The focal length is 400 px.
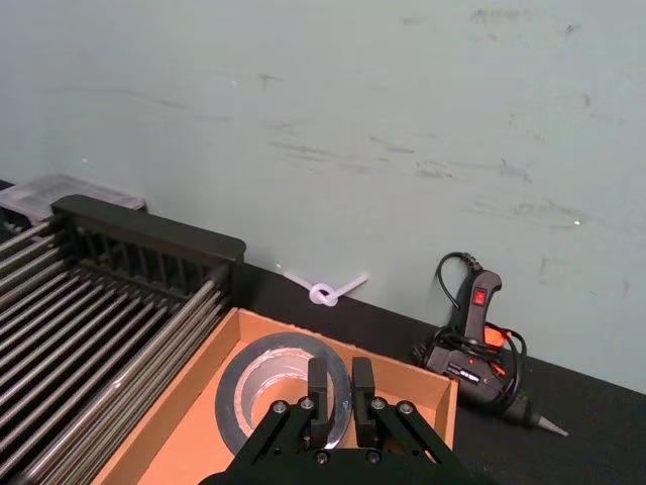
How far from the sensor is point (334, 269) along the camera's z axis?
0.438m

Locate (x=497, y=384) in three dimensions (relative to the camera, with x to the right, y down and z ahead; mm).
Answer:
(142, 112, 326)

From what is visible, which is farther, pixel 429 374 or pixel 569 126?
pixel 429 374

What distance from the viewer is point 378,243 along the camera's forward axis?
15.61 inches

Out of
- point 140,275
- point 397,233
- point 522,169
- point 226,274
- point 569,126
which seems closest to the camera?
point 569,126

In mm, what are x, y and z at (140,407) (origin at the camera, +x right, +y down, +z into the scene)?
(-127, 110, 272)

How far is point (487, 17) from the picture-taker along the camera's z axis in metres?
0.267

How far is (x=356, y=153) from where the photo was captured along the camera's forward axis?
356mm

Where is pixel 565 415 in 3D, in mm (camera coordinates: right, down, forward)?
(208, 145, 340)

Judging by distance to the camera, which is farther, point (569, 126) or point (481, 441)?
point (481, 441)

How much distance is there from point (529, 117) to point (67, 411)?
409 mm

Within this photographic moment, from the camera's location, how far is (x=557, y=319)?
360 mm

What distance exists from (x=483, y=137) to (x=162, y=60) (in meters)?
0.313

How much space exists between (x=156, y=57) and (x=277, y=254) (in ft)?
0.774

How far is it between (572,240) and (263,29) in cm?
30.9

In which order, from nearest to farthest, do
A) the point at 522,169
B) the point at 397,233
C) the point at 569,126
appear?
the point at 569,126 → the point at 522,169 → the point at 397,233

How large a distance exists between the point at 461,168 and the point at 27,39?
501mm

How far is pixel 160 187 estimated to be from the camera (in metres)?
0.485

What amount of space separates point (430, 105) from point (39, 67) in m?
0.459

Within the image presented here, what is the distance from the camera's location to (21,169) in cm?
59.0

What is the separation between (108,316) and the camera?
1.264 ft

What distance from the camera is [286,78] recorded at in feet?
1.137

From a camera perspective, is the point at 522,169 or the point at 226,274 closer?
the point at 522,169
